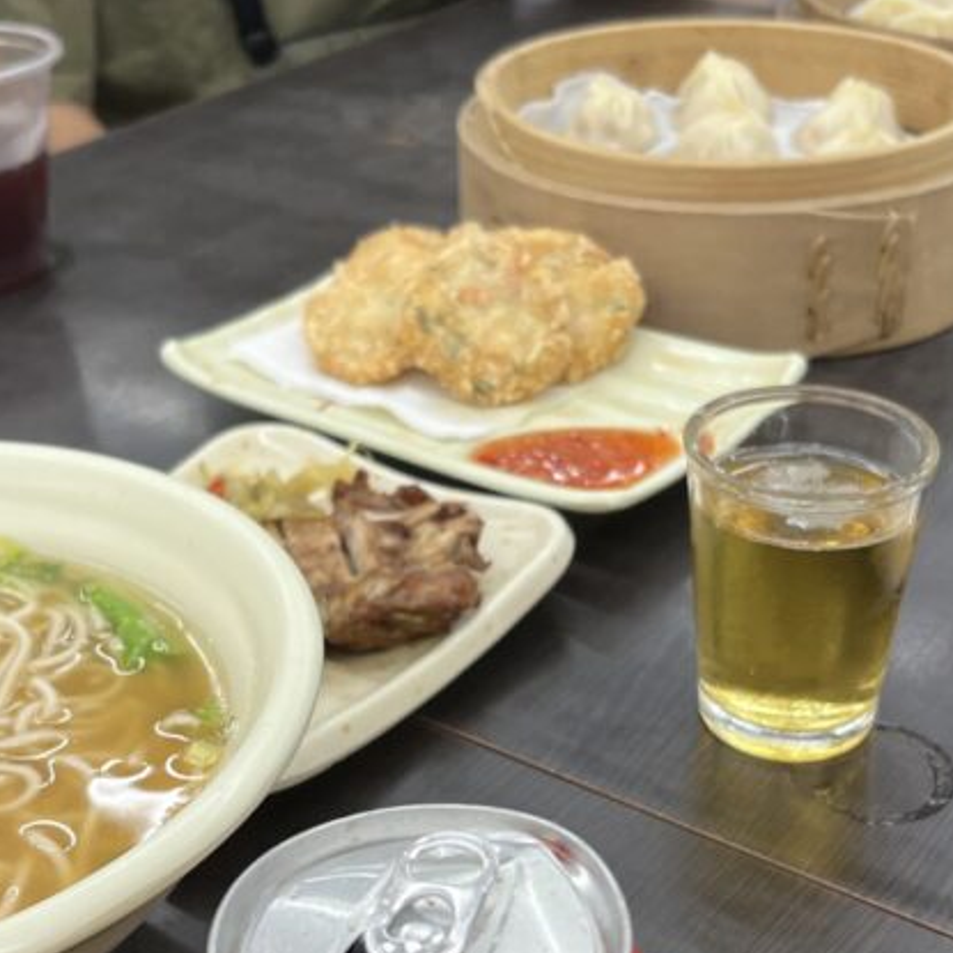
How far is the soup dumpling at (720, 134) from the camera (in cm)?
74.4
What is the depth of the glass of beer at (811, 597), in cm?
46.8
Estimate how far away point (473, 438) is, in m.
0.644
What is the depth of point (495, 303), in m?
0.648
